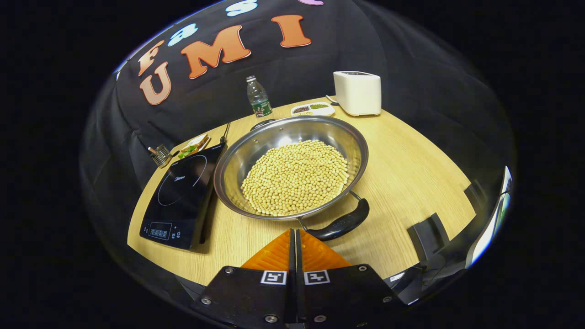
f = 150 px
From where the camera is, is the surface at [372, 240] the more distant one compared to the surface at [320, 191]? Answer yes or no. no
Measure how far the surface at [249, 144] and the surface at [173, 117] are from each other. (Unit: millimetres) 776
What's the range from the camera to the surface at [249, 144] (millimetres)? 302
